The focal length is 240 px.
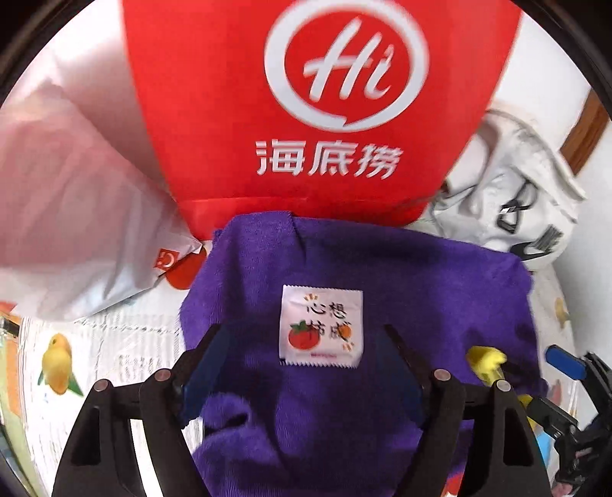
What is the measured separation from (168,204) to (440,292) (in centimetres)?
26.6

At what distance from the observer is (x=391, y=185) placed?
0.164 m

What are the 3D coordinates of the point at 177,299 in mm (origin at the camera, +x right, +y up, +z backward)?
(-103, -28, -174)

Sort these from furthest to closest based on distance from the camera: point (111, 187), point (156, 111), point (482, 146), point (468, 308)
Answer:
point (468, 308), point (482, 146), point (111, 187), point (156, 111)

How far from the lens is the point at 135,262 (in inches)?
5.89

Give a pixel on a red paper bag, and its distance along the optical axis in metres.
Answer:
[229, 115], 0.102 metres

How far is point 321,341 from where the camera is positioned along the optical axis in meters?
0.166

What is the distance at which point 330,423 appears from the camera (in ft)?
0.460

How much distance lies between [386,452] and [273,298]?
0.511 ft

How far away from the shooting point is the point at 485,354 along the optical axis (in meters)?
0.131

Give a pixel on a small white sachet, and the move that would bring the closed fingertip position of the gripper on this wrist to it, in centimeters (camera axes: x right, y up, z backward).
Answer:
(321,328), offset (1.5, -1.2, -4.1)

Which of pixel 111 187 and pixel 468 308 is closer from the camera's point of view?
pixel 111 187

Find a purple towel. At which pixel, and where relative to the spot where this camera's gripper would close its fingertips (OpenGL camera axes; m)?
(344, 267), offset (0.036, 0.033, -0.067)

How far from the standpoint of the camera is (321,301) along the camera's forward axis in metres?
0.182

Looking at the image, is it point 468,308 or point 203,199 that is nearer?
point 203,199

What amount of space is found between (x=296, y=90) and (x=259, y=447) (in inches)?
7.96

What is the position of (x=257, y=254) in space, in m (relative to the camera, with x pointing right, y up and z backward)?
(-0.033, 0.008, -0.171)

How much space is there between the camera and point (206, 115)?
9.9cm

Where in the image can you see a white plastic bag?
(57,191)

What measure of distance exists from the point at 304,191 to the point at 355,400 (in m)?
0.158

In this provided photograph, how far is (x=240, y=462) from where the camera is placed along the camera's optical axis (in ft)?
0.334
